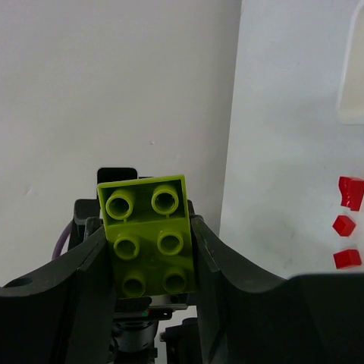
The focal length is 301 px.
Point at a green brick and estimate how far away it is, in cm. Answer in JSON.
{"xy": [147, 235], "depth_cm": 11.2}
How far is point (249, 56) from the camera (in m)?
0.58
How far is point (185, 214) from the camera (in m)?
0.11
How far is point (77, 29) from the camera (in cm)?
65.2
